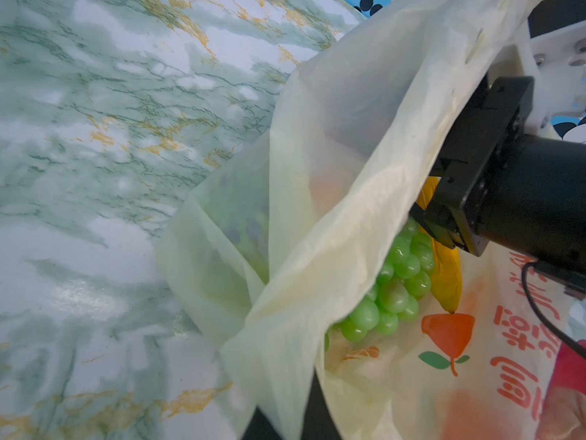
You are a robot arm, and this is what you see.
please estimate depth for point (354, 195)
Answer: Close to 7.8 cm.
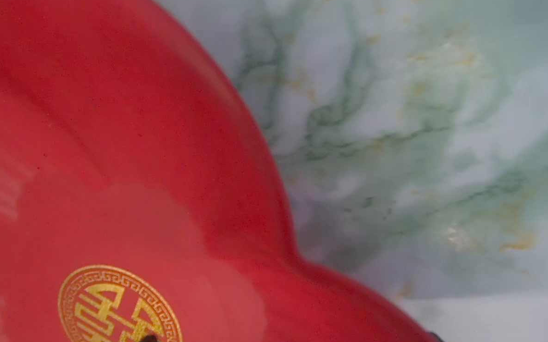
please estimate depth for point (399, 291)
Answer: Close to 10.6 cm.
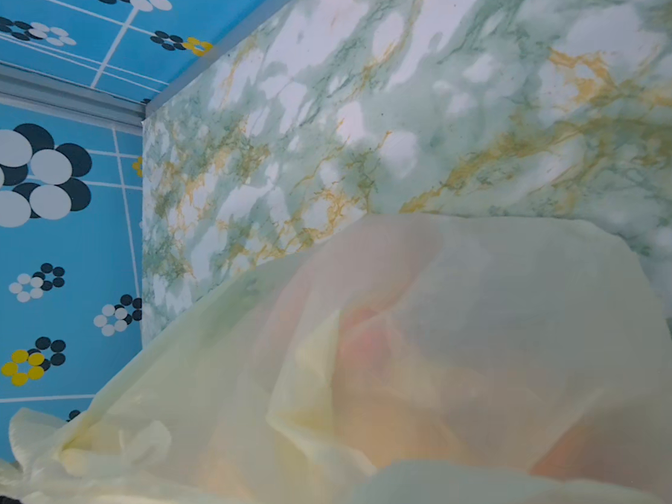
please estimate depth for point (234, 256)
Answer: Close to 40.7 cm.
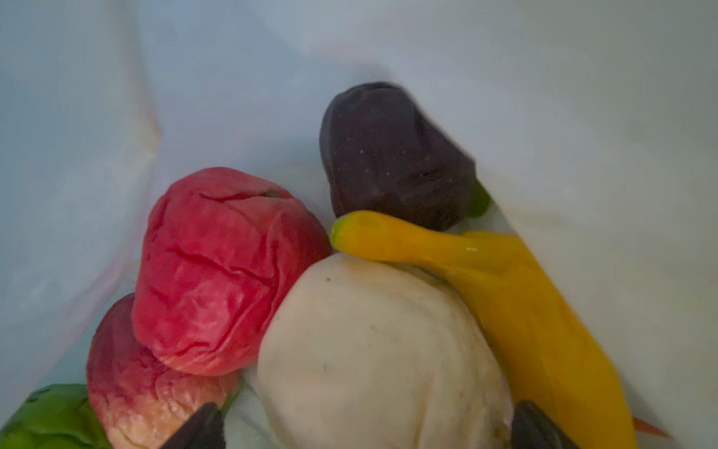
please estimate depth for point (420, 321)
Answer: Close to 9.4 cm.
